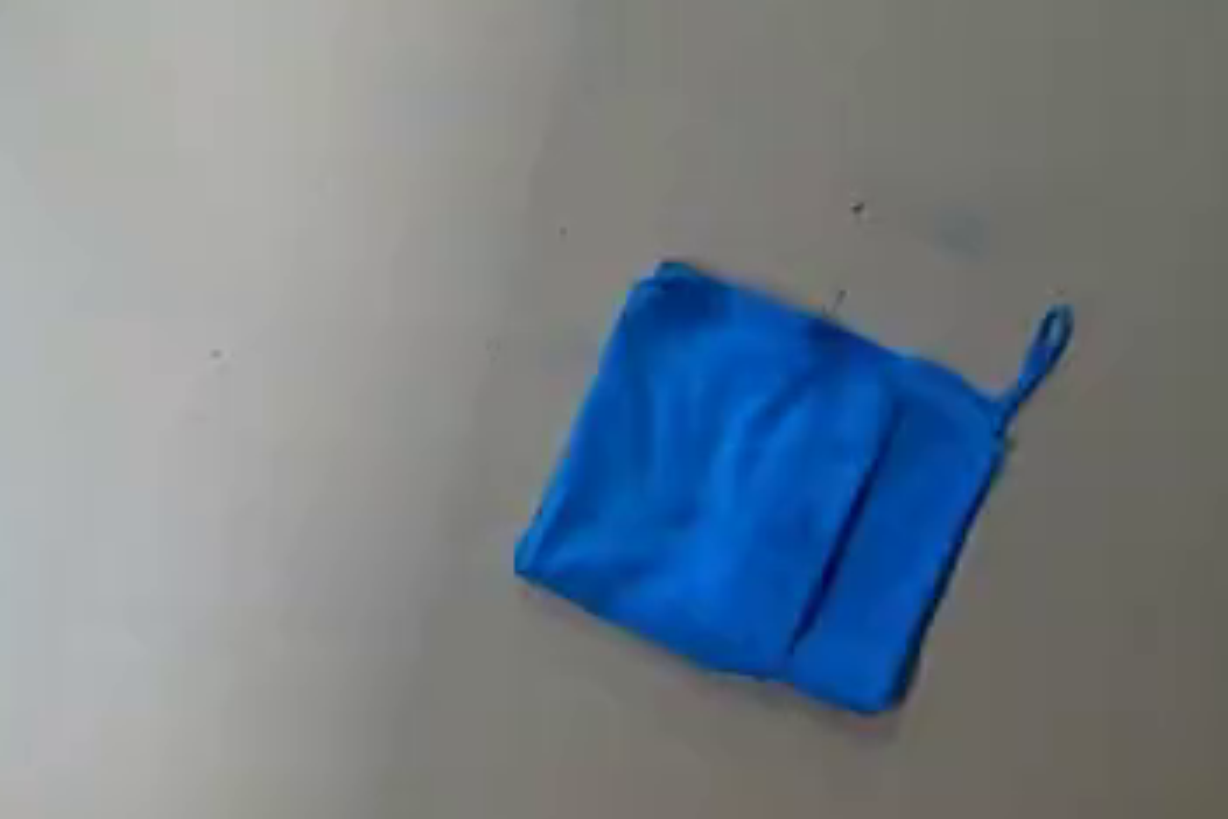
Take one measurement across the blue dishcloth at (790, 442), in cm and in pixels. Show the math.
True size ≈ 17.0 cm
Endpoints: (601, 355), (967, 524)
Size in the image = √((967 − 601)² + (524 − 355)²) = 403 px
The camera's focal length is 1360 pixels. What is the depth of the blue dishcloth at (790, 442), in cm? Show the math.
Distance from the camera = focal length × true size ÷ size in the image = 1360 × 17.0 ÷ 403 = 57.4 cm
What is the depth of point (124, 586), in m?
0.591
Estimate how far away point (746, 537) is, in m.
0.569
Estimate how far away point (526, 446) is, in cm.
57.7
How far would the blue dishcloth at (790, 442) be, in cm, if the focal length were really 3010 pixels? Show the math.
Distance from the camera = focal length × true size ÷ size in the image = 3010 × 17.0 ÷ 403 = 127.0 cm
